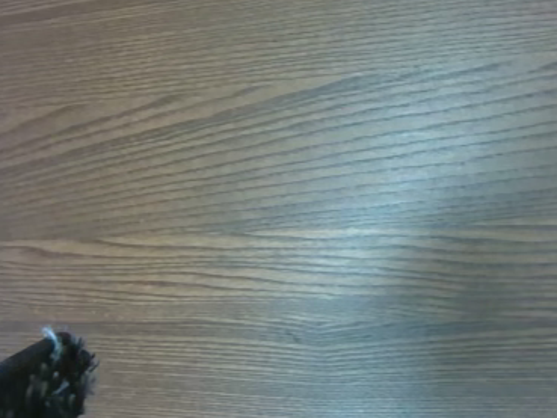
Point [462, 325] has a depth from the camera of 35.7 centimetres.
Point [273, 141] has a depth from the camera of 40.0 centimetres.
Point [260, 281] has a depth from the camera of 40.5 centimetres.
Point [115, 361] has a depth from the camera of 44.7 centimetres.
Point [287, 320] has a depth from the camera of 39.9 centimetres.
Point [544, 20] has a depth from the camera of 33.4 centimetres.
